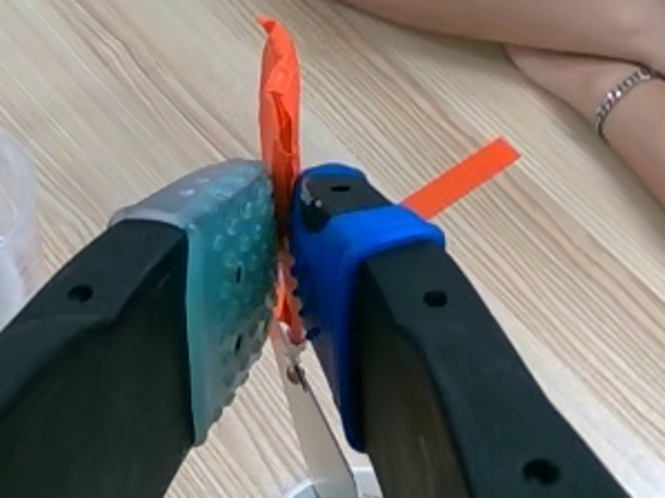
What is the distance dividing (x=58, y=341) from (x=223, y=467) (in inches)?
14.79

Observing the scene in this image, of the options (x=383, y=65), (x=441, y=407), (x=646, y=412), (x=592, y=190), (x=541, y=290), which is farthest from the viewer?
(x=383, y=65)

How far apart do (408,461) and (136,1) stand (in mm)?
567

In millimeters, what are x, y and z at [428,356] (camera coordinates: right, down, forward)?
(9, 10, 81)

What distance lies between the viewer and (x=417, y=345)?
8.3 cm

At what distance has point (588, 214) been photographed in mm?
543

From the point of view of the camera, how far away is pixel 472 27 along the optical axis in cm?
57.6

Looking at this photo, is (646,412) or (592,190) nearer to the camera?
(646,412)

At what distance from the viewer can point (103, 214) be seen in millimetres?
511

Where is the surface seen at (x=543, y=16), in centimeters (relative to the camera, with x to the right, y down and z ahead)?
(13.7, -15.1, 55.0)

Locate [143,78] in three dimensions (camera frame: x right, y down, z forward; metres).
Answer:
(-0.123, -0.111, 0.566)

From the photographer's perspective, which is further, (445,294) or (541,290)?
(541,290)

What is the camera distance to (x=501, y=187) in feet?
1.79

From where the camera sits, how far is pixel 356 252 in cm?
10.0

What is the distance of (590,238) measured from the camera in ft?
1.75

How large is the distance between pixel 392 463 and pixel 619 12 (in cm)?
50.5

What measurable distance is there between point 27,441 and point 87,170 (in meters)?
0.47

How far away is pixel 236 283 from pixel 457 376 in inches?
1.83

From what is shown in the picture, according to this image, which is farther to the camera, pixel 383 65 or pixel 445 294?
pixel 383 65

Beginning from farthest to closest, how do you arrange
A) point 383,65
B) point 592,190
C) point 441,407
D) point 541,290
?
point 383,65, point 592,190, point 541,290, point 441,407

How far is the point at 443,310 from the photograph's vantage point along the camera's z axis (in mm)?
88

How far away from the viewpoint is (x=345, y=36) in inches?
23.70
